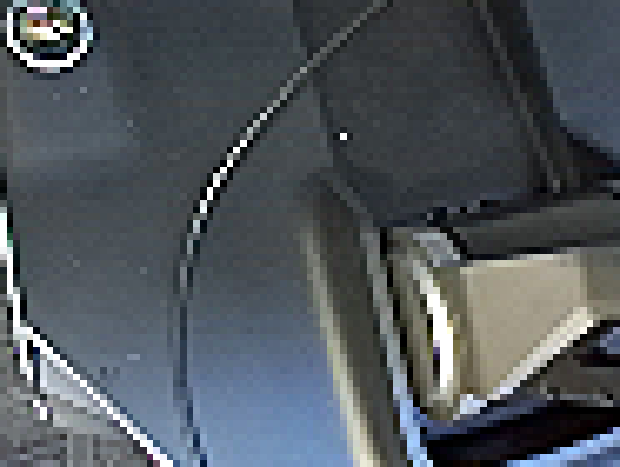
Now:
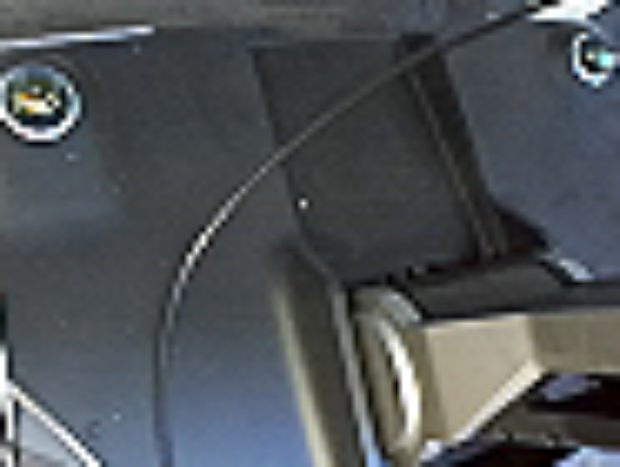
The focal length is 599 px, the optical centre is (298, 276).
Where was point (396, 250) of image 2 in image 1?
[445, 185]
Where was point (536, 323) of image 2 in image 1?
[590, 262]
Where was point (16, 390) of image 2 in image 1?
[30, 332]
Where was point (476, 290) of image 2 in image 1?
[530, 226]
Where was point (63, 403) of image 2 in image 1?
[78, 348]
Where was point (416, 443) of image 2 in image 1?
[453, 396]
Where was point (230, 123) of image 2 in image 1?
[256, 45]
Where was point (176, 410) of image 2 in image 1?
[196, 356]
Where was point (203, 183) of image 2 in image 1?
[226, 112]
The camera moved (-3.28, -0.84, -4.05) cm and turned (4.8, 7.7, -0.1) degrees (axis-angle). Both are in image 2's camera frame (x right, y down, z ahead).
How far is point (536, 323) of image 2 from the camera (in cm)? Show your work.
Match in image 1: (590, 262)
Lens distortion: small
With the camera's turn undone = (590, 262) rotated by (-4.8, -7.7, 0.1) degrees = (496, 312)
Parallax in x = 496 − 536 = -40 px
Pixels from centre = 496 − 298 = 198 px
Depth = (focal length × move right − pixels from centre × move ahead) / parallax = (599 × (-3.28) − 198 × (-4.05)) / (-40) = (-1964.72 − (-801.9)) / (-40) = -1162.82 / (-40) = 29.1 cm
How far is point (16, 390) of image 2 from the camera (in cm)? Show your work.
Match in image 1: (30, 332)
Lens distortion: small
With the camera's turn undone = (30, 332) rotated by (-4.8, -7.7, 0.1) degrees = (-78, 389)
Parallax in x = -78 − 16 = -94 px
Pixels from centre = -78 − 298 = -376 px
Depth = (focal length × move right − pixels from centre × move ahead) / parallax = (599 × (-3.28) − (-376) × (-4.05)) / (-94) = (-1964.72 − 1522.8) / (-94) = -3487.52 / (-94) = 37.1 cm
